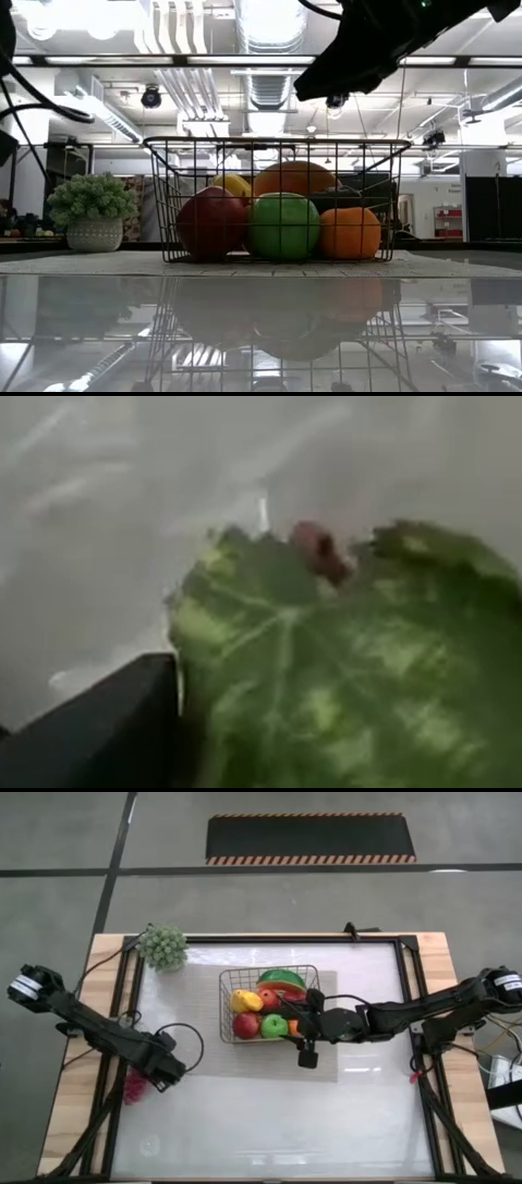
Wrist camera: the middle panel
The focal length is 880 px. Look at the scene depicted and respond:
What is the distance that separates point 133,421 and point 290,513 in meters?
0.031

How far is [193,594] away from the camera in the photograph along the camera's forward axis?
114 millimetres

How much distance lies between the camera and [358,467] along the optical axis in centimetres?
14.5

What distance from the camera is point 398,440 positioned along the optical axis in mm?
141

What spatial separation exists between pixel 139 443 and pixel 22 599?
0.130 feet

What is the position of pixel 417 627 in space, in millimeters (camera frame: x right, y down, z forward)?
(19, 4, 104)

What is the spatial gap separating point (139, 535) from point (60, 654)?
31mm

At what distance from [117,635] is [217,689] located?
64 mm

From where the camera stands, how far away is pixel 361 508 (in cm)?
14.8

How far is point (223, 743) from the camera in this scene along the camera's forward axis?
104 millimetres

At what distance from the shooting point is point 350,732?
98mm

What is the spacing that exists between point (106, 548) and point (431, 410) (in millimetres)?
62

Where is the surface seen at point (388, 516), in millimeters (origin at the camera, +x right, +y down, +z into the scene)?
(22, -13, 147)

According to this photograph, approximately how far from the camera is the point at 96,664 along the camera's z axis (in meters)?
0.170

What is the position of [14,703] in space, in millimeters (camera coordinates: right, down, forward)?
(-48, 21, 177)

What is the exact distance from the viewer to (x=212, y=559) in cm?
11.7

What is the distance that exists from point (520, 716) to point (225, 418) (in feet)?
0.236

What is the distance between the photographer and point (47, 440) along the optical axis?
5.98 inches
